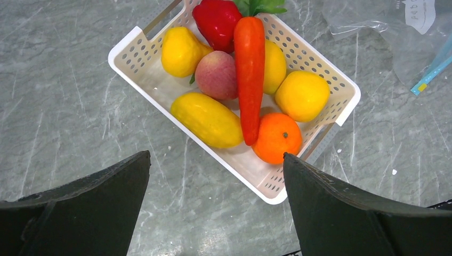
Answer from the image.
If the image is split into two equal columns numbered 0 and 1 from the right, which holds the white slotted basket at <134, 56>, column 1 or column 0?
column 1
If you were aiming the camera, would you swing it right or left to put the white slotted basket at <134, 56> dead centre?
left
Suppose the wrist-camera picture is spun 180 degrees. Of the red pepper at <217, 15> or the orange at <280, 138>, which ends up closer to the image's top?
the orange
